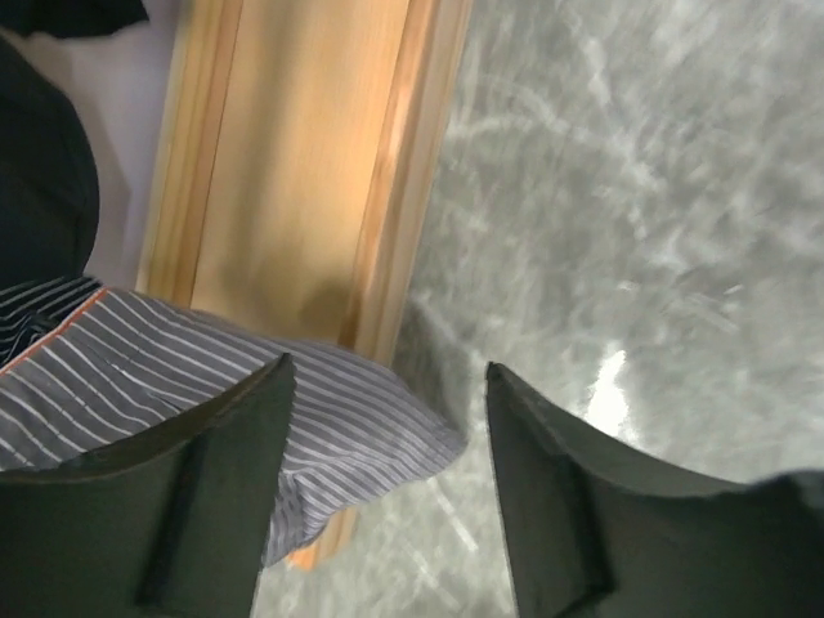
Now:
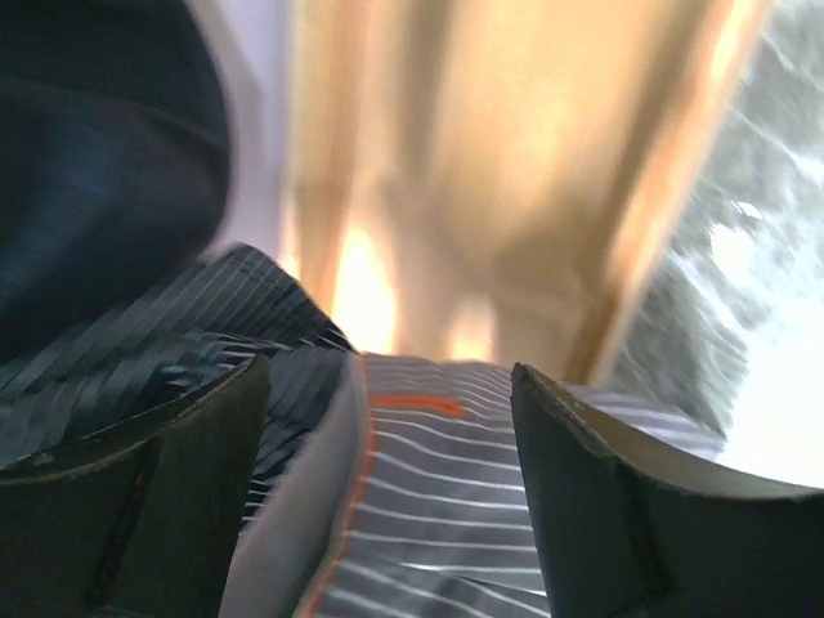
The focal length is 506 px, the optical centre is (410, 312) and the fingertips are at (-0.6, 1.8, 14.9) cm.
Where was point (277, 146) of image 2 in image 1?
[137, 232]
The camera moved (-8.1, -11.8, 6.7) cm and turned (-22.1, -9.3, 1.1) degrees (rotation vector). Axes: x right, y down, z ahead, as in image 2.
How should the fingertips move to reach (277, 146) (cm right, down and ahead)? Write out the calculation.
In image 1: (137, 232)
Lens distortion: small
With the camera's turn undone = (137, 232) rotated by (22.1, 9.3, -1.1) degrees = (202, 28)
Shift in y = 28 - 146 = -118 px
Pixels from centre = 28 - 312 = -284 px
Depth = (focal length * move down - pixels from centre * move ahead) / shift = (506 * (-11.8) - (-284) * 6.7) / (-118) = (-5970.8 - (-1902.8)) / (-118) = -4068 / (-118) = 34.5 cm
Right of the camera = (x - centre x) * depth / focal length = (277 - 410) * 34.5 / 506 = -9.1 cm
Down from the camera = (y - centre y) * depth / focal length = (146 - 312) * 34.5 / 506 = -11.3 cm
Offset = (right, down, depth) - fingertips = (-9.1, -11.3, 34.5) - (-0.6, 1.8, 14.9) = (-8.5, -13.1, 19.6) cm
Between the fingers? no
